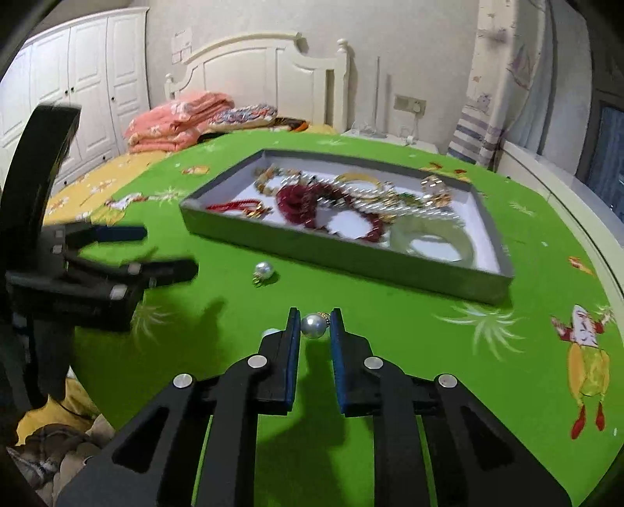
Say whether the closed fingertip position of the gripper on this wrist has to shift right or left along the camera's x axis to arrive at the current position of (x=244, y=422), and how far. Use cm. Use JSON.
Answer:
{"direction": "left", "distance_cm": 2.0}

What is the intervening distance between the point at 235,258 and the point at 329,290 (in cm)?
8.2

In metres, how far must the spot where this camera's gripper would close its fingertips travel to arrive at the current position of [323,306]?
0.03

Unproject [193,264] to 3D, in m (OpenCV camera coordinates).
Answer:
(-0.075, 0.004, 0.137)

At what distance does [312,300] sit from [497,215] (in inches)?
10.88

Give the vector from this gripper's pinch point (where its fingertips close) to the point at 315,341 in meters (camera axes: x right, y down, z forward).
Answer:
(0.000, 0.013, 0.007)

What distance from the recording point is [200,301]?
0.16 meters

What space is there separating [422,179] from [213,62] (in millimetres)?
1802

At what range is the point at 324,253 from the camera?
0.17 metres

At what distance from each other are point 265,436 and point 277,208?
0.20 metres

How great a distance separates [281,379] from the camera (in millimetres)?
73

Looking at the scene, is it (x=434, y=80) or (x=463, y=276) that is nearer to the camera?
(x=463, y=276)

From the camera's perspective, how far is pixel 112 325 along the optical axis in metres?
0.07

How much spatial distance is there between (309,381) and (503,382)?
0.412ft

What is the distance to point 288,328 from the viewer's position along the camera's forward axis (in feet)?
0.33

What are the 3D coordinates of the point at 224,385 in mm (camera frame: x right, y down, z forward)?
(-29, 40, 65)

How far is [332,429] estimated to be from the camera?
97mm

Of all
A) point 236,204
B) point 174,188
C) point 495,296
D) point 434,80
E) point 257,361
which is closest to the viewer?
point 257,361

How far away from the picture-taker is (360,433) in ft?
0.31

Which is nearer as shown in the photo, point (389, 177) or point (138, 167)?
point (389, 177)

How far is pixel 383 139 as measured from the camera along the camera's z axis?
1.08 metres

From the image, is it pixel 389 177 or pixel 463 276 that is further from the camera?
pixel 389 177

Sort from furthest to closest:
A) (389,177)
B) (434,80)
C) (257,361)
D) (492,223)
(434,80)
(389,177)
(492,223)
(257,361)

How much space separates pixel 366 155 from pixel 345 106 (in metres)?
1.04

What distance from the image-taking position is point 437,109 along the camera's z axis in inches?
39.29

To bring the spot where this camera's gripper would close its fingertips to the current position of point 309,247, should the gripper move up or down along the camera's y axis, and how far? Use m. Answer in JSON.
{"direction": "up", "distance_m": 0.044}

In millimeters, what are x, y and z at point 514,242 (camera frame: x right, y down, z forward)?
(235, -18, 208)
